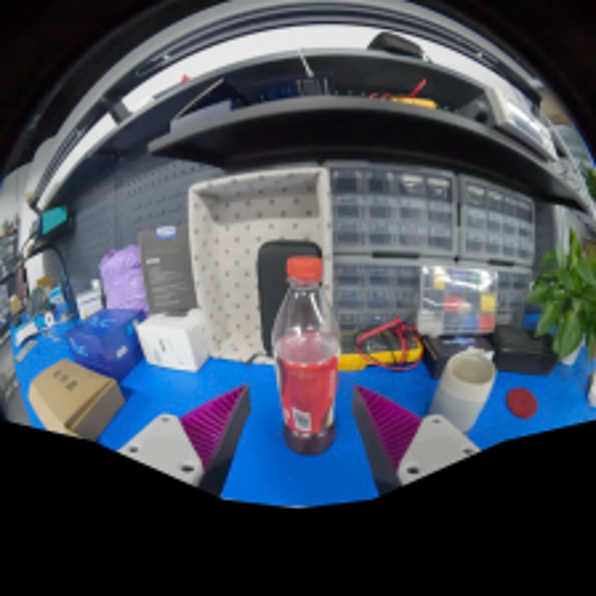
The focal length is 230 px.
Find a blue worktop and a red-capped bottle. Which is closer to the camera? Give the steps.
Blue worktop: at (267, 474), depth ≈ 22.7 cm
Red-capped bottle: at (307, 360), depth ≈ 20.5 cm
Comparison: 20.5 < 22.7
Closer to the camera: red-capped bottle
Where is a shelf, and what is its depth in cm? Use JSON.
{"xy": [373, 134], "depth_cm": 34.8}
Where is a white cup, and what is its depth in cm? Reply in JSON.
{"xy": [464, 389], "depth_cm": 20.8}
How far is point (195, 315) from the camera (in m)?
0.49
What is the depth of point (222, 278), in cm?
50.6
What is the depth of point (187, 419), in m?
0.09
